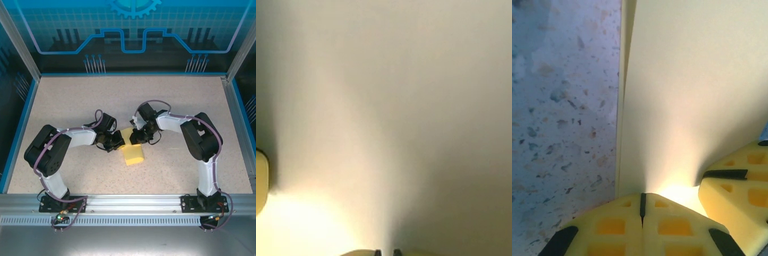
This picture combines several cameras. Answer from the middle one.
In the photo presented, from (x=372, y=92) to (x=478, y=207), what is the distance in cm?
2.9

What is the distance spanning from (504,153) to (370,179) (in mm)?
31

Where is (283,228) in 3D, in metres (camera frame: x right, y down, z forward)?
(-0.026, 0.026, 0.118)

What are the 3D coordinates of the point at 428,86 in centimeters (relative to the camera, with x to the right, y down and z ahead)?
(0.8, -0.7, 7.9)

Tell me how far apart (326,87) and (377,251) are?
0.035 metres

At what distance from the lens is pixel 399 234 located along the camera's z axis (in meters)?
0.094

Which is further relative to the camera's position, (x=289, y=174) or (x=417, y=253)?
(x=289, y=174)

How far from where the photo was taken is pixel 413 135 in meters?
0.084

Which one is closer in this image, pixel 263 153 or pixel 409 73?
pixel 409 73

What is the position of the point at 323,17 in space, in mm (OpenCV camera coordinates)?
(-12, -22, 88)

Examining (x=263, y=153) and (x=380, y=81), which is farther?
(x=263, y=153)

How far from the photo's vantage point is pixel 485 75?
0.235ft

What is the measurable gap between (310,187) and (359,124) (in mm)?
25

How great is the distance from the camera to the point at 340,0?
84mm

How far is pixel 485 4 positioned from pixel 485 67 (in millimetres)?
10

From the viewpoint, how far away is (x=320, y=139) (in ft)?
0.325

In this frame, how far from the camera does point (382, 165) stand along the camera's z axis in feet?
0.297

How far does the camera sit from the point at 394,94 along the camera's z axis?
0.083 m

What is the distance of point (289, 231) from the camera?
117mm

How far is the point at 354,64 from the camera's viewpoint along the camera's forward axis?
0.087 metres
